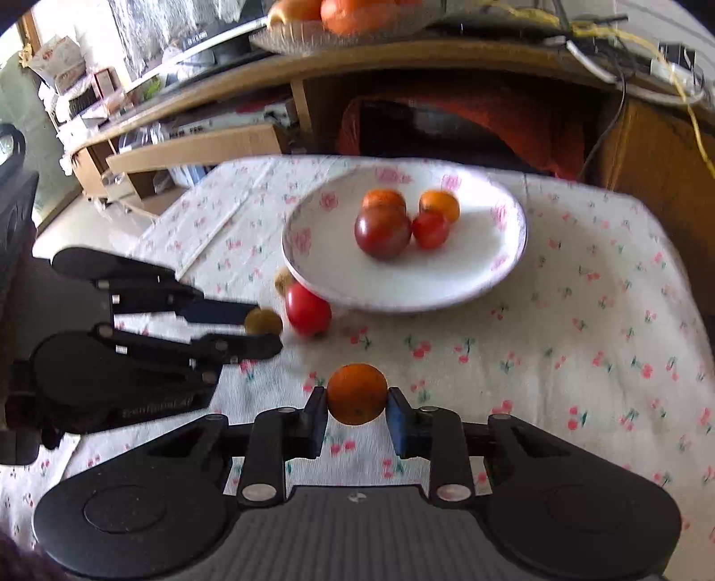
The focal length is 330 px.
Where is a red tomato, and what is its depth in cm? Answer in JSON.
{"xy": [309, 313], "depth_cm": 20.0}
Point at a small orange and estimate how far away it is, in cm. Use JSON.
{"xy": [358, 386], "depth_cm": 13.3}
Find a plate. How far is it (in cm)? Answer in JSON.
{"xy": [482, 249], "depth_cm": 22.9}
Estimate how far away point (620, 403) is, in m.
0.143
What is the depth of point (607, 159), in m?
0.303
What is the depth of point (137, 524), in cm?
3.8
